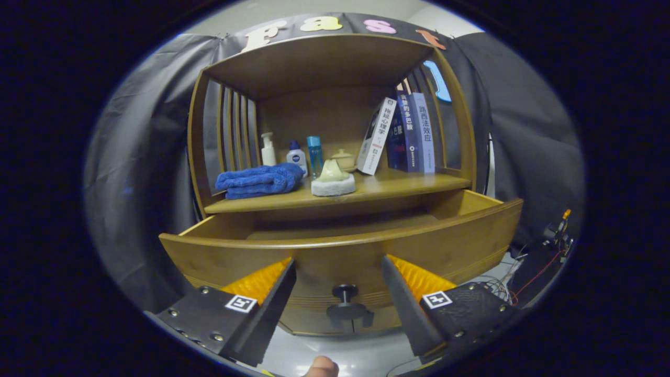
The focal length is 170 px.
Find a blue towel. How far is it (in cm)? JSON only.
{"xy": [259, 181], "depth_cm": 30.1}
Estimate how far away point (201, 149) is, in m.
0.246
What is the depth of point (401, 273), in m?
0.108
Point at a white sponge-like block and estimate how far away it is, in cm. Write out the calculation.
Location: (336, 187)
Endpoints: (311, 190), (354, 182)
Size in pixels = sqrt((354 - 311)**2 + (190 - 182)**2) = 44 px
Real size ~ 6.9 cm
Distance from the camera = focal length * real size / size in pixels = 170 * 6.9 / 44 = 26.7 cm
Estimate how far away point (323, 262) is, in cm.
14.7
